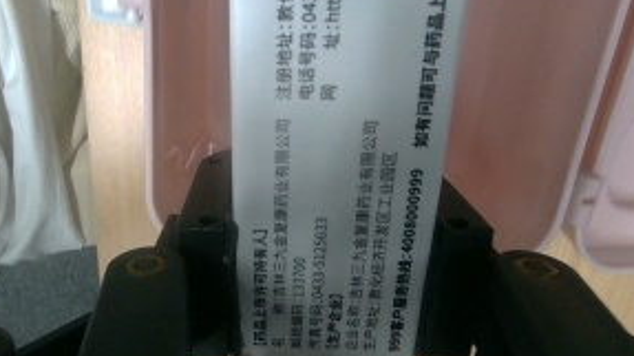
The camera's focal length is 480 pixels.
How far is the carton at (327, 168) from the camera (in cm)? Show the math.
Physical span ≈ 3.0 cm
Endpoints: (233, 168), (442, 168)
Apparent span = 442 - 233 = 209 px
Distance = focal length × physical span / apparent span = 480 × 3.0 / 209 = 6.9 cm
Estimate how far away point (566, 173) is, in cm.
16.8
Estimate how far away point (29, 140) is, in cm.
31.8
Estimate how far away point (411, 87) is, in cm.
6.5
